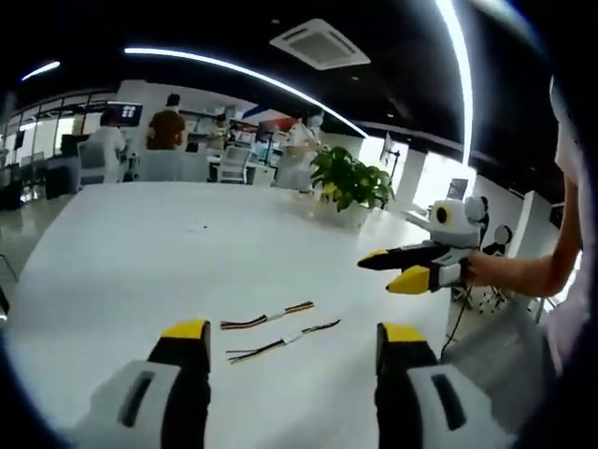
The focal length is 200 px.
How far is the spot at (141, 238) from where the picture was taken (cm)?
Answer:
Depth: 34.7 cm.
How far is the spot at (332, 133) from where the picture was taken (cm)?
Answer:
Depth: 613.4 cm.
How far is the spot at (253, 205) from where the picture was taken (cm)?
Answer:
Depth: 82.1 cm.
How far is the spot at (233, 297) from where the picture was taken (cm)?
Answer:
Depth: 29.0 cm.
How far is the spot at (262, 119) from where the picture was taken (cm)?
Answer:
Depth: 546.5 cm.
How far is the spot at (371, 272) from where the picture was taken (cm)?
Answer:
Depth: 49.9 cm.
